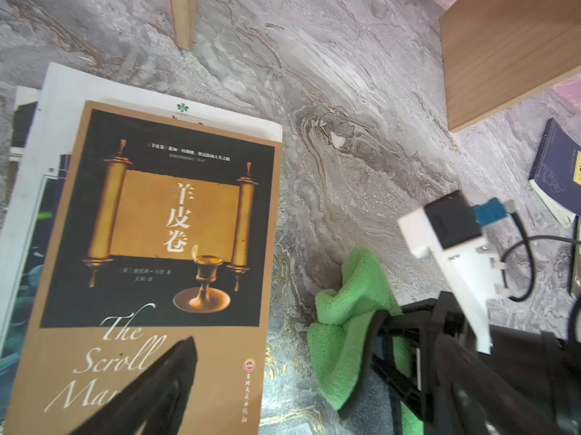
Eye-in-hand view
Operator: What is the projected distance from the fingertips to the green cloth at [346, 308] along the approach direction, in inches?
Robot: Around 3.3 in forward.
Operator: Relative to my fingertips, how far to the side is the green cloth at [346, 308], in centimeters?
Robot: Estimate: 2.5 cm right.
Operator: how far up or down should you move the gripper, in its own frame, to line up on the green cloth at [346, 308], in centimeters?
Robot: You'd move 6.9 cm down.
